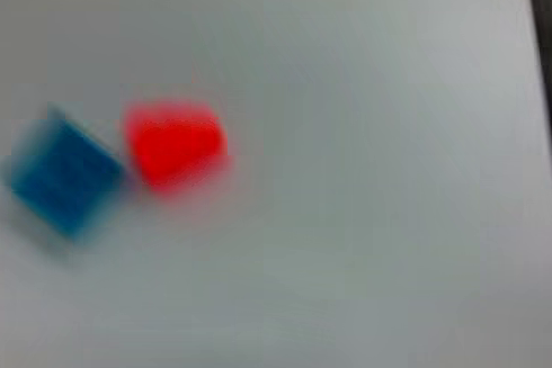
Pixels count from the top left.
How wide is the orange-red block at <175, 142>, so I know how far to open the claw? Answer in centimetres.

3.7 cm

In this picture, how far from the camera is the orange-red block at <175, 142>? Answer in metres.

0.253 m

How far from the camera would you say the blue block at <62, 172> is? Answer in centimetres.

25.3 cm

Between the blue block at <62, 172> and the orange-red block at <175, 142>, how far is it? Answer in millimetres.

43 mm

